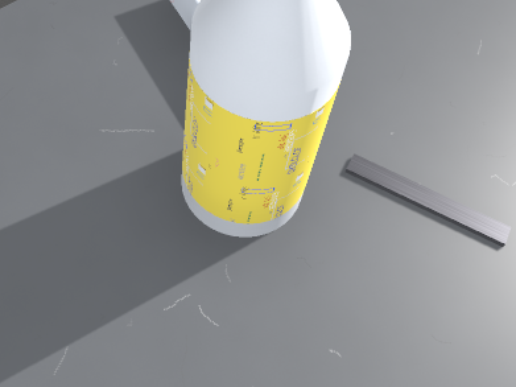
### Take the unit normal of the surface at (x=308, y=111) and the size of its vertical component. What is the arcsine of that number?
~0°

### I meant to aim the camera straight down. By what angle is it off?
~30°

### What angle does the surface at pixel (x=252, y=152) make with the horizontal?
~90°

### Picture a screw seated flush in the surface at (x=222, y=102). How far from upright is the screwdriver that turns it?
~90°

